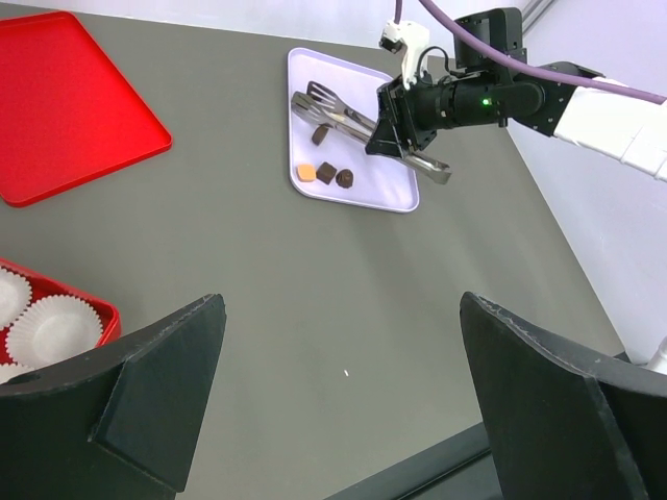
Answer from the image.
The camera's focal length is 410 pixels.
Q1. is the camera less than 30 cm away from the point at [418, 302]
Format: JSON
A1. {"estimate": false}

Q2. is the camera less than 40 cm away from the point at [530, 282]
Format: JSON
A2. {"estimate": false}

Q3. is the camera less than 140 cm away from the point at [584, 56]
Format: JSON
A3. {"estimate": true}

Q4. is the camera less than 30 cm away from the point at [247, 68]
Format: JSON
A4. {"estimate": false}

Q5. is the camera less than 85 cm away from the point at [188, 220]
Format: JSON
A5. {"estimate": true}

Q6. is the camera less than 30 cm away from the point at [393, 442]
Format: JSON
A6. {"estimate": false}

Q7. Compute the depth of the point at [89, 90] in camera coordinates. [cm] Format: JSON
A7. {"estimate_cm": 52.8}

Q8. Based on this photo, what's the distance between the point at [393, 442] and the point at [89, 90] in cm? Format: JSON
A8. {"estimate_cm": 59.6}

